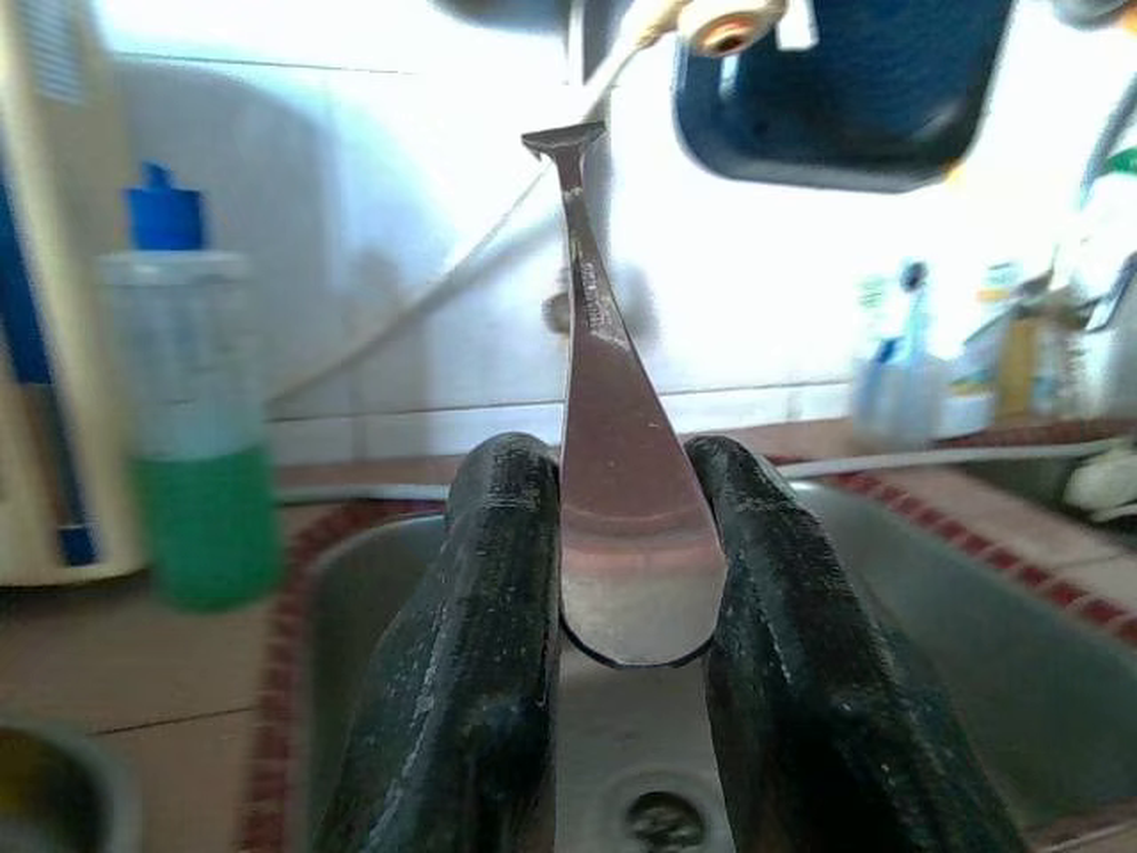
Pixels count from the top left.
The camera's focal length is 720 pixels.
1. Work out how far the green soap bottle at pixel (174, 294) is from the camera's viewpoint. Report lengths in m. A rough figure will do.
Approximately 0.30 m
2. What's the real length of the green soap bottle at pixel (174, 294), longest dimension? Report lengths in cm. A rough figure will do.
Approximately 20 cm
